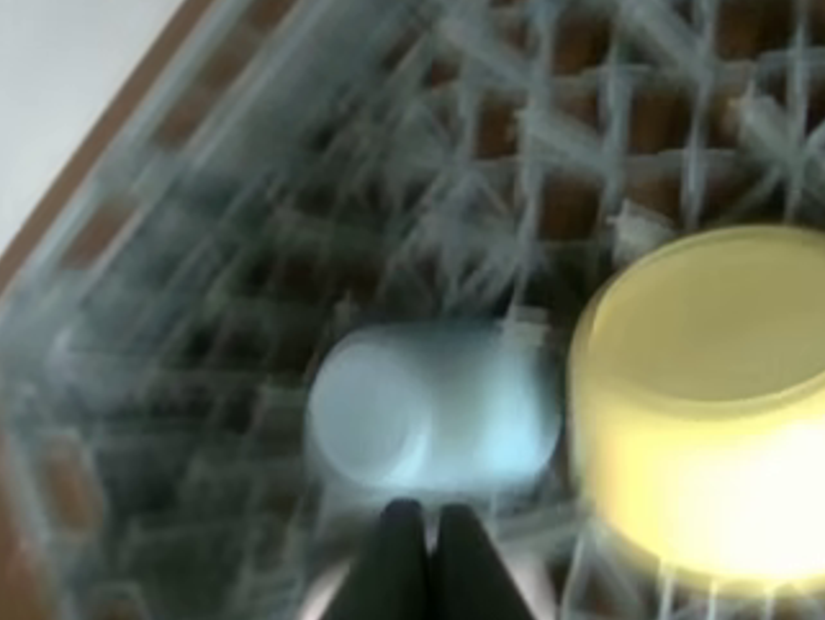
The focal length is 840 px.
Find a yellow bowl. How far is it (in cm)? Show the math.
Pixel: (772, 423)
Edges: (767, 227), (767, 590)
Span in the image = 590 − 227 = 363 px
Actual span ≈ 10.8 cm
Distance = focal length × actual span ÷ span in the image = 840 × 10.8 ÷ 363 = 25.0 cm
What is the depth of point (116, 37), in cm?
56.8
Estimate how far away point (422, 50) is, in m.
0.42
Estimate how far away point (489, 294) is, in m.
0.39
